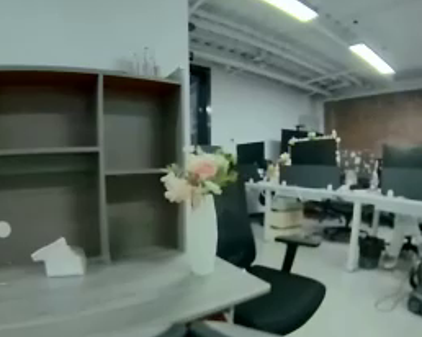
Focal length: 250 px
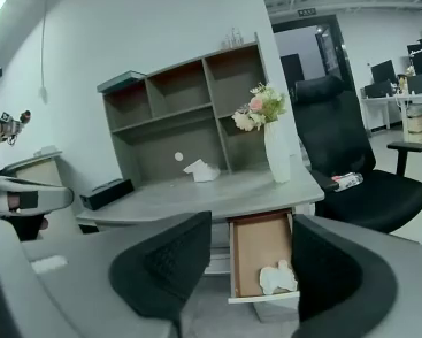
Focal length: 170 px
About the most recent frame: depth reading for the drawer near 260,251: 2 feet.
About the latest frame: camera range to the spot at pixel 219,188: 2 feet.
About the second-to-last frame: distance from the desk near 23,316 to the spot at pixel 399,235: 10 feet.
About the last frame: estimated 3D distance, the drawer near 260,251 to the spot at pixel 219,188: 1 foot.
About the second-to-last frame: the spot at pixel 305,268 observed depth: 7 feet.
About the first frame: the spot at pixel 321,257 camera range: 8 feet.
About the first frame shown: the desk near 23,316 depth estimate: 1 foot.
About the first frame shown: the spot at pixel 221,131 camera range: 13 feet.
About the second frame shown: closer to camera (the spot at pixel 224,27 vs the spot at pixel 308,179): The spot at pixel 308,179.
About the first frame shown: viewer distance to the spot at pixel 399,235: 7 feet.
